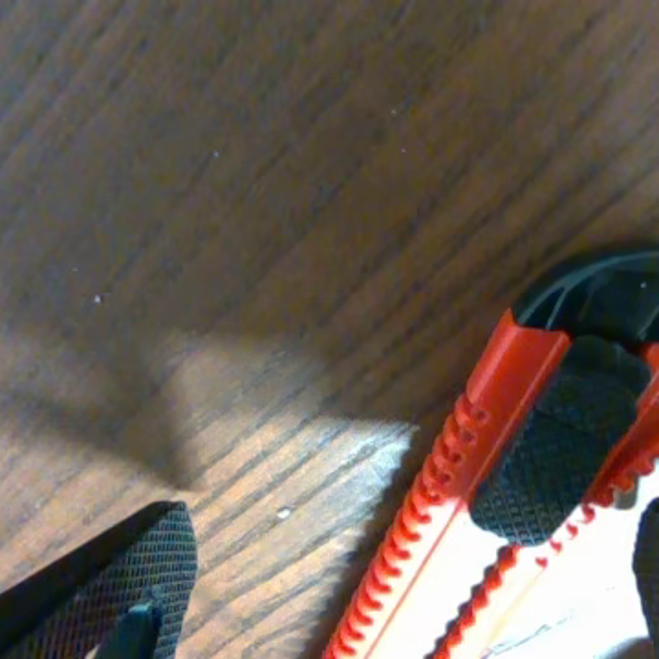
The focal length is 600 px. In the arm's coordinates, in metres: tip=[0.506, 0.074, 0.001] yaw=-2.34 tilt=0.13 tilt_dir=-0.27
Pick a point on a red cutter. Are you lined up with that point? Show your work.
Red cutter: at (634, 354)
Going straight down, the gripper lands at: (412, 532)
Error right in the image ≈ 0.031 m
Error up in the image ≈ 0.033 m
Image right, in the arm's axes = (cos(yaw), sin(yaw)) = (cos(-2.34), sin(-2.34)) = (-0.696, -0.718)
Image up, in the arm's axes = (-sin(yaw), cos(yaw)) = (0.718, -0.696)
Move = error right * image right + error up * image up = 0.031 * (-0.696, -0.718) + 0.033 * (0.718, -0.696) = (0.002, -0.045) m
Target = tip + move = (0.506, 0.074) + (0.002, -0.045) = (0.508, 0.029) m
Distance to move = sqrt(0.002^2 + (-0.045)^2) = 0.045 m
Lined up (within 0.02 m)? 0.045 >= 0.02, so no
